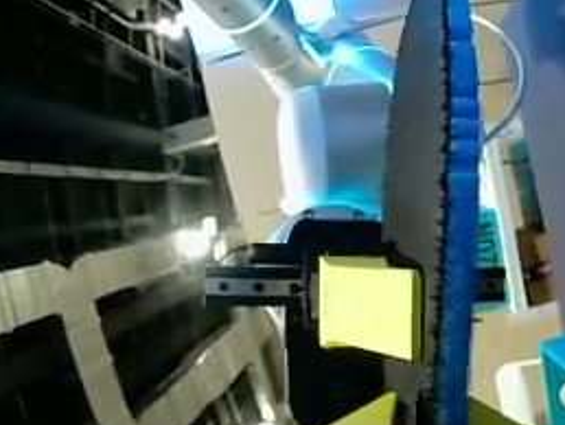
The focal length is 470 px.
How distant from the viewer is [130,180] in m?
6.03

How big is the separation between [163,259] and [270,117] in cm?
461.0

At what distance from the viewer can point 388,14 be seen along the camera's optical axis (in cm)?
204.1

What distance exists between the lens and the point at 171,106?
6.86 meters

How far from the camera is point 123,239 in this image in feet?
19.06

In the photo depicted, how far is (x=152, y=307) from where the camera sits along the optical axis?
239.81 inches

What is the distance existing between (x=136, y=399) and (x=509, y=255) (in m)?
5.29

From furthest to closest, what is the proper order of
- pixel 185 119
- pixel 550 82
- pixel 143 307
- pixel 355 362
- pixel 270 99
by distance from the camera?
pixel 185 119
pixel 143 307
pixel 270 99
pixel 550 82
pixel 355 362

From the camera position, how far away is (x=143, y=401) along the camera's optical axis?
5.56m

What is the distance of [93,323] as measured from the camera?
16.936 feet

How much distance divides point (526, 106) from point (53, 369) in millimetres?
5152

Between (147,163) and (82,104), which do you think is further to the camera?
(147,163)

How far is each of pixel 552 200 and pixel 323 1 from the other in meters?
1.42

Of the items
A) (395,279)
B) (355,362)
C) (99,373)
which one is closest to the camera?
(395,279)

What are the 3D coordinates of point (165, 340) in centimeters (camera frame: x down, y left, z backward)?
(171.4, 170.7, -616.6)

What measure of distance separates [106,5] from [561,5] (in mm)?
6375

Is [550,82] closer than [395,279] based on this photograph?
No

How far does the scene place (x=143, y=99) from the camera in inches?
249.50

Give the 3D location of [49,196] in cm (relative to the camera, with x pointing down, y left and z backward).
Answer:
(-18.7, 274.0, -486.9)

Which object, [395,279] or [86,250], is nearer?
[395,279]

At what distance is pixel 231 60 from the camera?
2.21 m

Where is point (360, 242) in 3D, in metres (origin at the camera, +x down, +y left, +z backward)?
(0.014, -0.036, -0.213)

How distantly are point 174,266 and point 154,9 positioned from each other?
3792 millimetres
